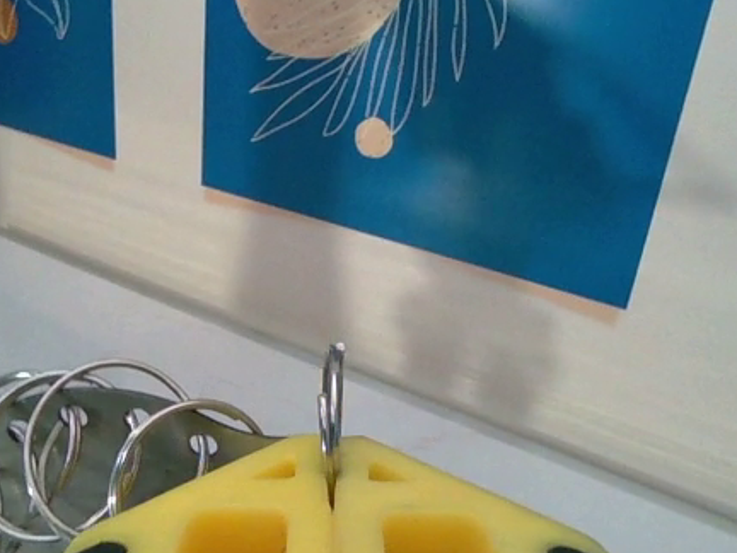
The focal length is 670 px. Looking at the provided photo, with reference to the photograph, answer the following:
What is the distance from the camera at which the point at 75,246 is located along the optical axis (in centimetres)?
80.2

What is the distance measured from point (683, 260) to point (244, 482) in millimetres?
480

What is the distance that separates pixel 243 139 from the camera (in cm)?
63.3

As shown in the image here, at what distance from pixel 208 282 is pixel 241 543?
66.1 cm

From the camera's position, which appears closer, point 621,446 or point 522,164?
point 522,164

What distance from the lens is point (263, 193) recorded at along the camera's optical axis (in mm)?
644

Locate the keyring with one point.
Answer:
(330, 400)

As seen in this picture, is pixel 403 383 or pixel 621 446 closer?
pixel 621 446

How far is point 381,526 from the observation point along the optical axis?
7.1 centimetres

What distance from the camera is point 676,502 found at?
53.1 centimetres

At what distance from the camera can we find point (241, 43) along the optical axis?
59.8 centimetres

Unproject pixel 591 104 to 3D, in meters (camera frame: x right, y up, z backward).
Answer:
(0.160, 0.124, -0.484)

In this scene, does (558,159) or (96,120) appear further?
(96,120)

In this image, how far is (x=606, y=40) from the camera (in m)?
0.465

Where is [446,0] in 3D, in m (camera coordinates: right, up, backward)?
(0.060, 0.211, -0.504)

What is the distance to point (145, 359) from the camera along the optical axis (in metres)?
0.609

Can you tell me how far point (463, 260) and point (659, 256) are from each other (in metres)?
0.150

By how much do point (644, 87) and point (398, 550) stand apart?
0.462 meters
